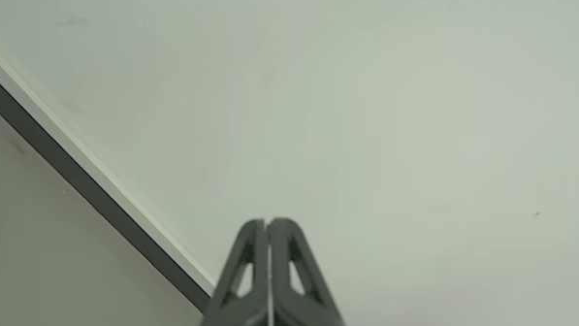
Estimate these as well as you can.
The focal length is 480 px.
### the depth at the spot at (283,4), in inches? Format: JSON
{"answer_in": 23.5}

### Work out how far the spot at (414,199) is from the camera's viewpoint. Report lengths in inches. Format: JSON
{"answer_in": 28.7}

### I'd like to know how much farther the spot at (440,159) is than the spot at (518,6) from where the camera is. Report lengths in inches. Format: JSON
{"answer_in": 4.1}

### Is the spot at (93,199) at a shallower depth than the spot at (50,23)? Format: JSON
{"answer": false}

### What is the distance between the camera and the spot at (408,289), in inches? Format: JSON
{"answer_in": 32.3}

